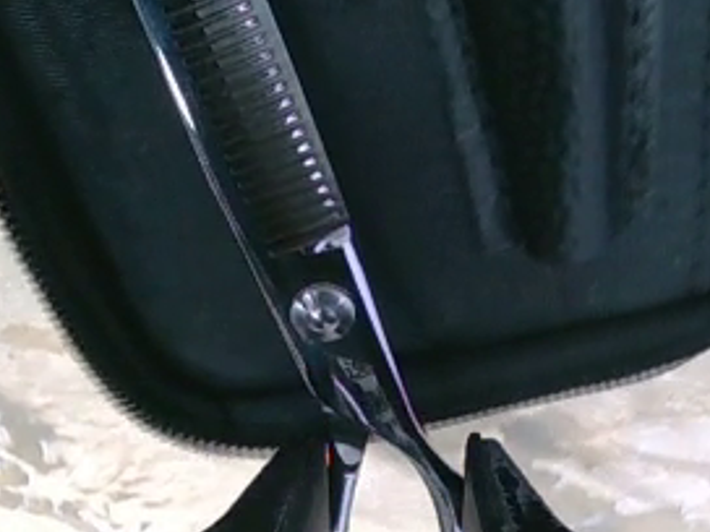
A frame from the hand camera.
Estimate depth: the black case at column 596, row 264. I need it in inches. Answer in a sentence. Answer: From the lens, the black case at column 596, row 264 is about 5.9 in away.
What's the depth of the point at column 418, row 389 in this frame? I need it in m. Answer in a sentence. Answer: In camera coordinates, the point at column 418, row 389 has a depth of 0.158 m.
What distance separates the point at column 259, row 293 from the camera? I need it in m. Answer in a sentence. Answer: The point at column 259, row 293 is at a depth of 0.141 m.
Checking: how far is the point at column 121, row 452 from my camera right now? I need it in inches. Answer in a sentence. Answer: Along the camera's viewing axis, the point at column 121, row 452 is 7.9 in out.
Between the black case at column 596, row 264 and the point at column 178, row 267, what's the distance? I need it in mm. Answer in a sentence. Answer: From the black case at column 596, row 264 to the point at column 178, row 267 it is 59 mm.
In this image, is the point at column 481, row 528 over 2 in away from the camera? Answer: Yep.
